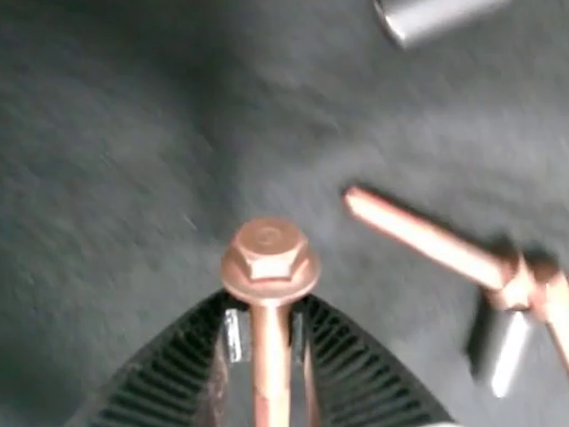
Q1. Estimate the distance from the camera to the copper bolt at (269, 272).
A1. approximately 0.111 meters

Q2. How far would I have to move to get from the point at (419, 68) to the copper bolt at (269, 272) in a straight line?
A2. approximately 0.100 meters

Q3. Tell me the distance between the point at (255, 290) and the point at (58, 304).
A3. approximately 0.123 meters

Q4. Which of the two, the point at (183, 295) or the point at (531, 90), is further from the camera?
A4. the point at (183, 295)

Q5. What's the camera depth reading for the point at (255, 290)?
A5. approximately 0.112 meters

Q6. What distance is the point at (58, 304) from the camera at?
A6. approximately 0.200 meters

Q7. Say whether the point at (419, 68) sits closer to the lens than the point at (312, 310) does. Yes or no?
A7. no

